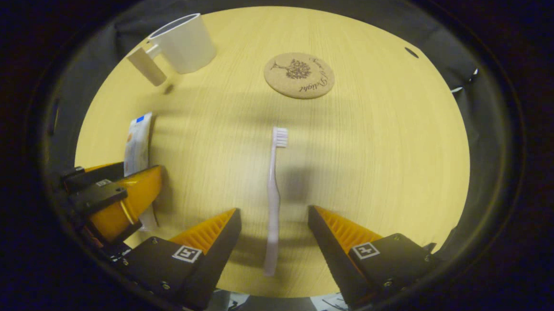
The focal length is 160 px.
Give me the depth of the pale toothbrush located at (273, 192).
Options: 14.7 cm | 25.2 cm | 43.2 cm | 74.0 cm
14.7 cm
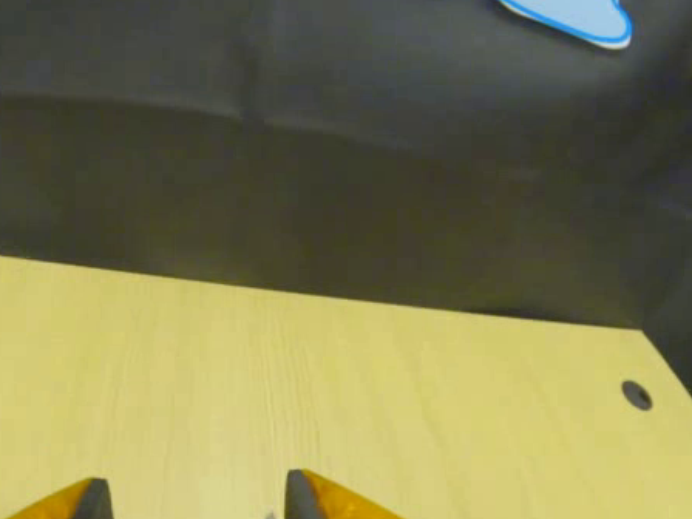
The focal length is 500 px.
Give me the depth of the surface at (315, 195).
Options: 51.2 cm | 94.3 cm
51.2 cm
